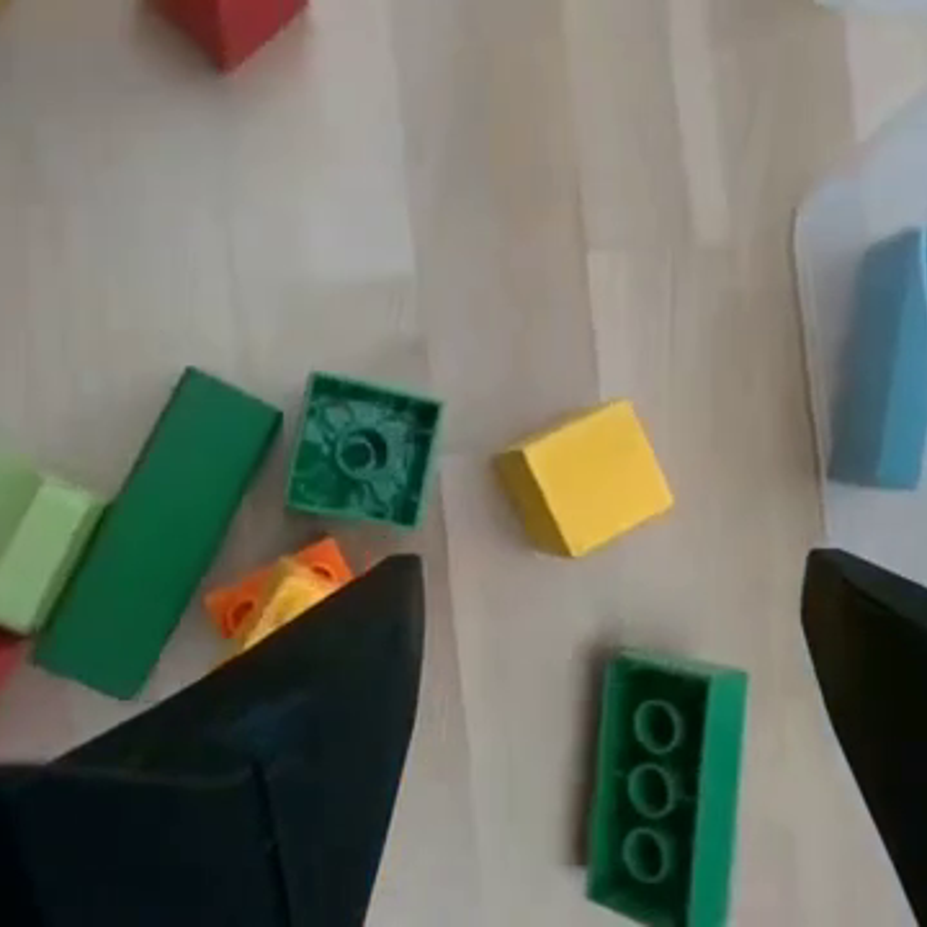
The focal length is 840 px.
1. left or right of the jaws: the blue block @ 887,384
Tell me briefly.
right
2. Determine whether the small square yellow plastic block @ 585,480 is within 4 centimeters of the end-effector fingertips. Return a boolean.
false
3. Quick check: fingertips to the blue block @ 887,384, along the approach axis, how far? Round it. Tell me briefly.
Approximately 13 centimeters.
